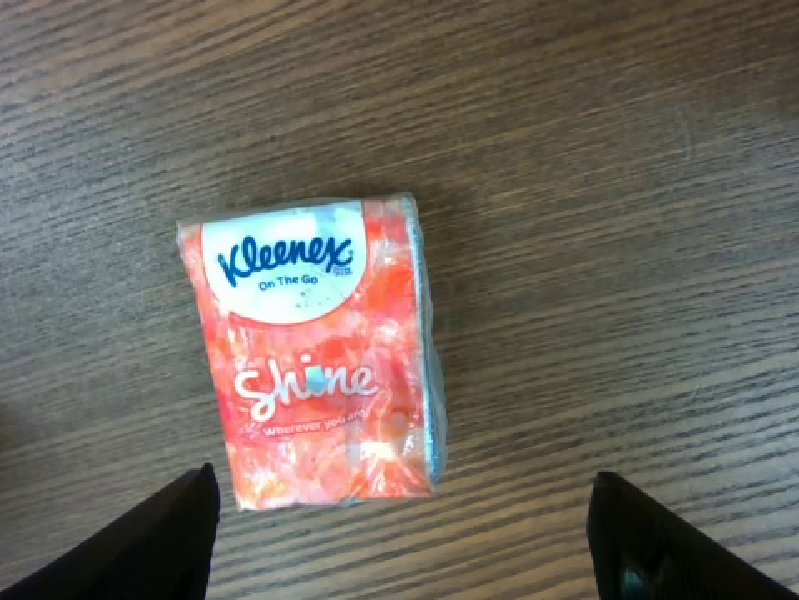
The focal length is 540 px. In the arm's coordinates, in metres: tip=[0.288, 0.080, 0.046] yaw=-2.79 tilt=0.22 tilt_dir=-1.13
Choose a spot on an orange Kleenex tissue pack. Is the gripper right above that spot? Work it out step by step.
Orange Kleenex tissue pack: at (318, 349)
Going straight down, the gripper lands at: (405, 416)
Gap right in the image ≈ -0.020 m
Gap up in the image ≈ 0.016 m
Image right, in the arm's axes = (cos(yaw), sin(yaw)) = (cos(-2.79), sin(-2.79)) = (-0.939, -0.344)
Image up, in the arm's axes = (-sin(yaw), cos(yaw)) = (0.344, -0.939)
Move = gap right · image right + gap up · image up = -0.020 · (-0.939, -0.344) + 0.016 · (0.344, -0.939) = (0.024, -0.008) m
New position = tip + move = (0.288, 0.080) + (0.024, -0.008) = (0.312, 0.072) m
Distance to move = √(0.024² + (-0.008)²) = 0.025 m
Lined up (within 0.02 m)? 0.025 ≥ 0.02, so no
